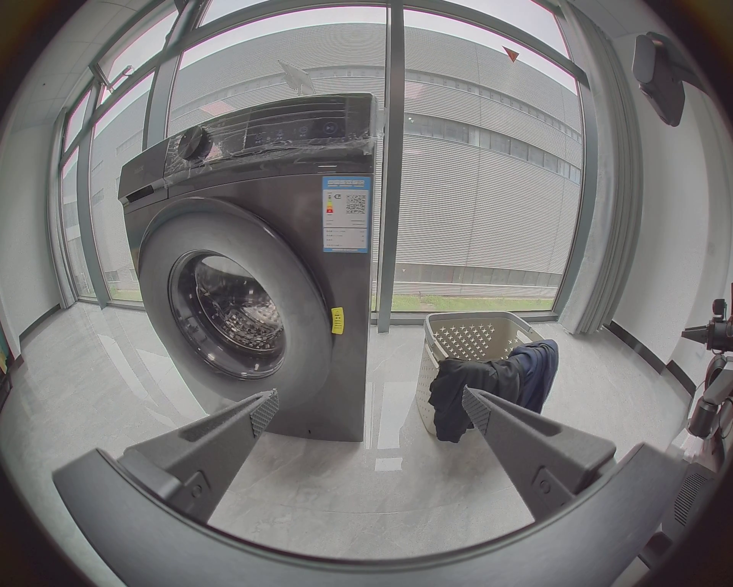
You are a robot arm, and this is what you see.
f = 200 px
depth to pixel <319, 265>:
11.8in
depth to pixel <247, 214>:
9.1in
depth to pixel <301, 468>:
17.8in
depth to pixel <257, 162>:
9.0in
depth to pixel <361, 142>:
8.5in
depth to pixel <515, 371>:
15.5in
